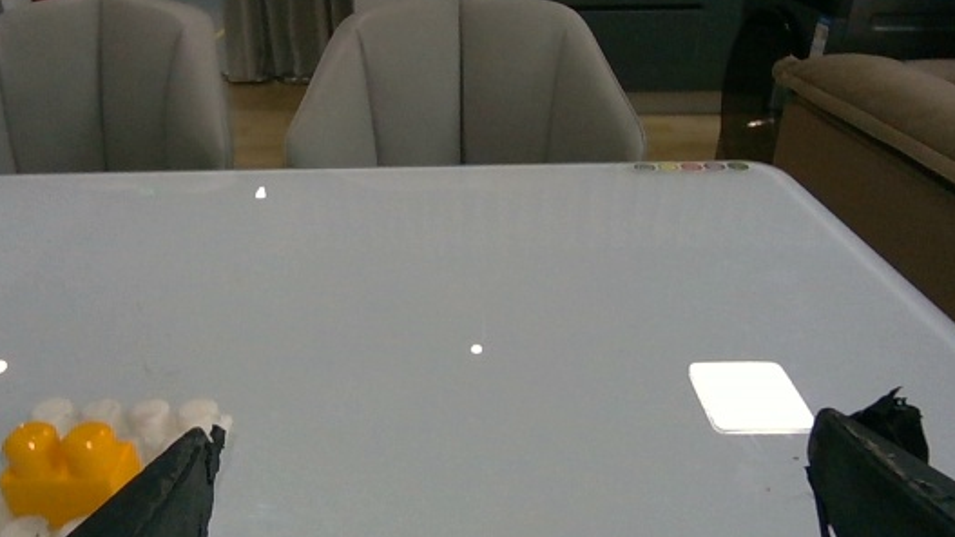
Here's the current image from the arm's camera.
Tell me whether the yellow block at [62, 470] sits left of the fingers.
A) No B) Yes

B) Yes

For the gripper to line up with the yellow block at [62, 470], what vertical move in the gripper's own frame is needed?
A) 20.9 centimeters down B) 20.9 centimeters up

A) 20.9 centimeters down

How deep is the yellow block at [62, 470] relative to the fingertips, in the gripper's pointing direction?
A) 4.8 centimeters B) 19.7 centimeters C) 40.0 centimeters D) 9.7 centimeters

B) 19.7 centimeters

